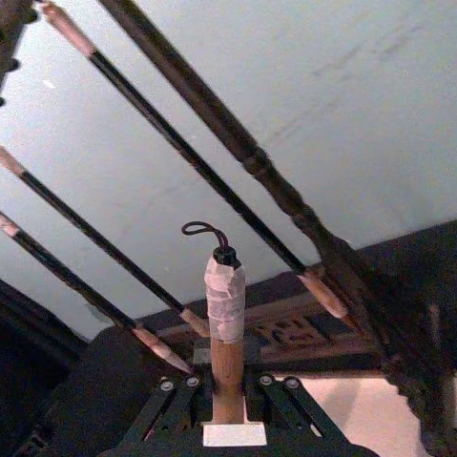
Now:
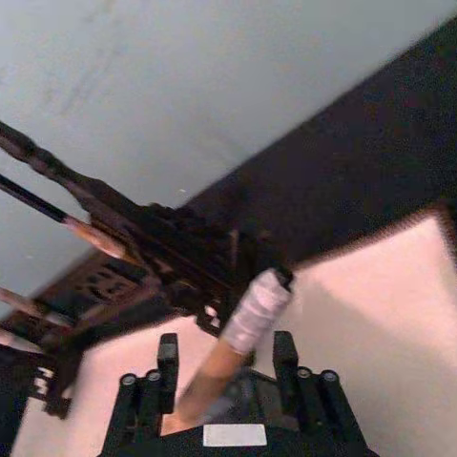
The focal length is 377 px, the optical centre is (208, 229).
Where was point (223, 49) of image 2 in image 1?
[448, 116]
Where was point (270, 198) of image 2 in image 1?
out of view
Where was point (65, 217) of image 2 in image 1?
[304, 270]
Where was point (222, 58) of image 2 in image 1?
[443, 125]
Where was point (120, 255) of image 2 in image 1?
[341, 316]
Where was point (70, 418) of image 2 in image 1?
hidden
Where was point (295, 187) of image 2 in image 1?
out of view
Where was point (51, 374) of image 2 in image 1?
hidden
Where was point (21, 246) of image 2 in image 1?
[163, 259]
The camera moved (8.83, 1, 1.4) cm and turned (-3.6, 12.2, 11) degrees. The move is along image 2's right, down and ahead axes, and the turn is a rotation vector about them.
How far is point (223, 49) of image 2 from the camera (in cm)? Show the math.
Match in image 1: (448, 116)
Lens distortion: small
Corrected for the turn = (448, 116) rotated by (3.6, -12.2, -11) degrees = (327, 69)
Parallax in x = 327 − 223 = 104 px
Pixels from centre = 327 − 208 = 119 px
Depth = (focal length × move right − pixels from centre × move ahead) / parallax = (377 × 8.83 − 119 × 1.4) / 104 = (3328.91 − 166.6) / 104 = 3162.31 / 104 = 30.4 cm
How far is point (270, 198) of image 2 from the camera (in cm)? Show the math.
Match in image 1: out of view, so can't triangulate
Estimated depth ≈ 31.6 cm
